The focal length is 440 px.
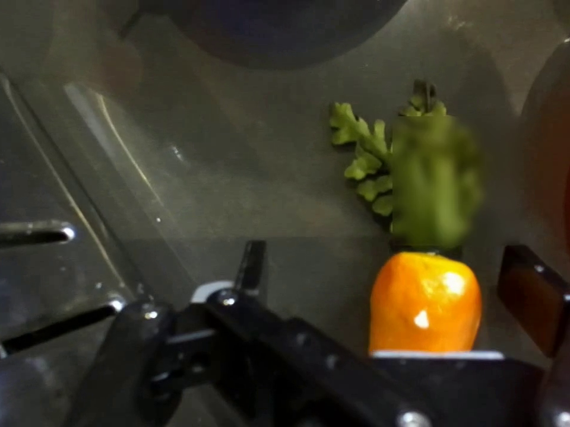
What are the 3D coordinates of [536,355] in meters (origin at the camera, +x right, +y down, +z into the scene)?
(0.103, 0.058, 0.174)

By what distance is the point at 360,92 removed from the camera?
0.639ft

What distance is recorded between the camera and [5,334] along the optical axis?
12.4cm

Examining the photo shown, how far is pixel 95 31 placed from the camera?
0.231 metres

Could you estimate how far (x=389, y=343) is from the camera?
0.153 metres

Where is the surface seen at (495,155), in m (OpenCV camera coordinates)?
(0.089, -0.025, 0.180)

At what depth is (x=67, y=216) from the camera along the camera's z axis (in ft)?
0.586

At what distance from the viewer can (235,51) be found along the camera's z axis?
211mm

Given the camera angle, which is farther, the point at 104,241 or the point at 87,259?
the point at 104,241

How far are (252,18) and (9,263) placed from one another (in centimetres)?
14.6

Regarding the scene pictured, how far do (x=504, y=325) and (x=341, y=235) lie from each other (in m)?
0.078

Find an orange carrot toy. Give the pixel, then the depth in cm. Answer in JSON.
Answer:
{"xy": [424, 302], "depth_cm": 14.8}

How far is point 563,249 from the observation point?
0.564 feet

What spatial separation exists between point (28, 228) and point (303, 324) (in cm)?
11.2

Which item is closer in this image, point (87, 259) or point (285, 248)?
point (87, 259)

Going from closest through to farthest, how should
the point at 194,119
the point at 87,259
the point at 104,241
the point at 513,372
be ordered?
the point at 513,372 → the point at 87,259 → the point at 104,241 → the point at 194,119

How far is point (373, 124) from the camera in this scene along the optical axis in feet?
0.633

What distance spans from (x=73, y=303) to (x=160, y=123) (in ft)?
0.338
